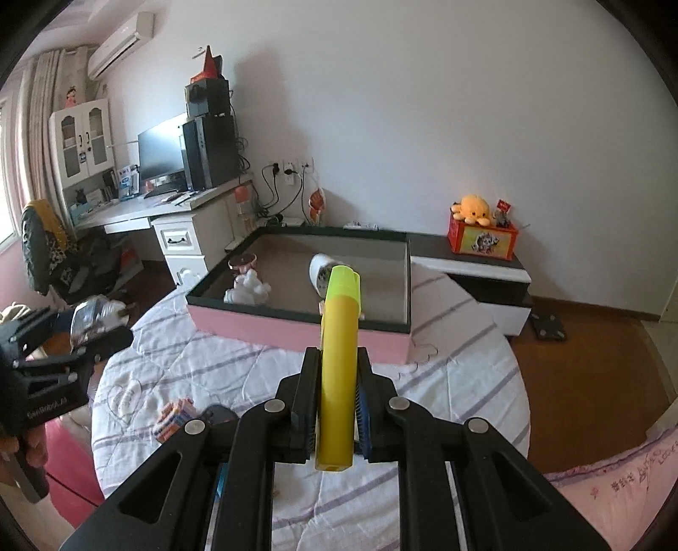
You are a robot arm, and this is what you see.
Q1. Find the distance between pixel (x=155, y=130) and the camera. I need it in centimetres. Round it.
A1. 111 centimetres

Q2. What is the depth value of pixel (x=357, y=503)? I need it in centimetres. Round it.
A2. 15 centimetres

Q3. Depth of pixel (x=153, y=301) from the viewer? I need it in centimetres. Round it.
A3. 160 centimetres

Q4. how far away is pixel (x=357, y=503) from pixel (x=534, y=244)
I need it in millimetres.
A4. 1589 millimetres

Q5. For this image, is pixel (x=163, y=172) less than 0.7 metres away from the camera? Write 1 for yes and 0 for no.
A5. 0

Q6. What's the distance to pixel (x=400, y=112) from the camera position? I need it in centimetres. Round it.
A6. 101 centimetres

